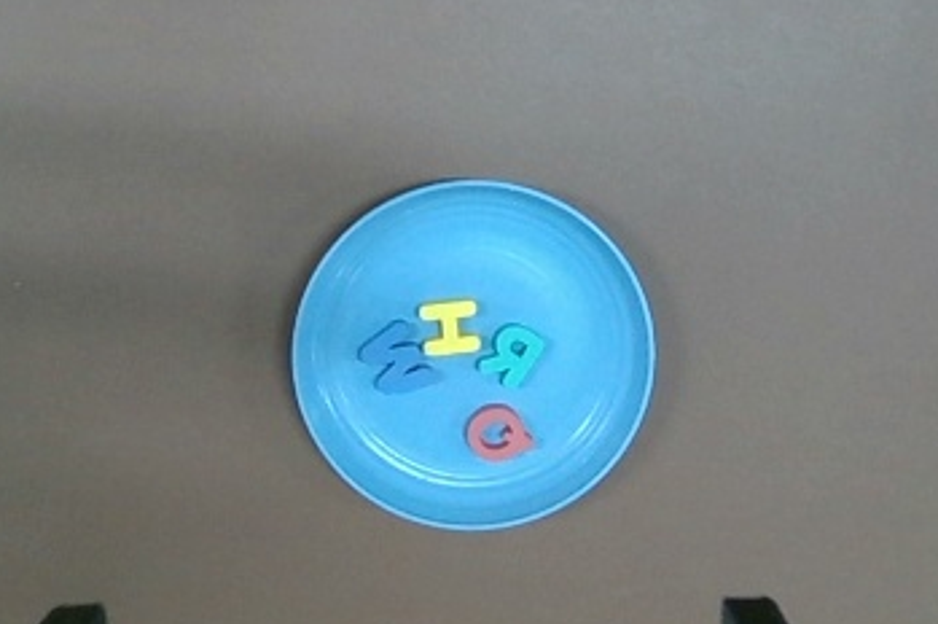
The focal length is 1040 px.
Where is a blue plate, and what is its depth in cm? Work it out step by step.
Pixel: (471, 351)
Opposite edges: (294, 355), (654, 355)
Size in the image = 654 - 294 = 360 px
Physical size: about 19.6 cm
Distance = focal length * physical size / size in the image = 1040 * 19.6 / 360 = 56.6 cm
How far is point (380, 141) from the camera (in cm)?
56.7
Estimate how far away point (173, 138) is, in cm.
56.4
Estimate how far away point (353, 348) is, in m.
0.578
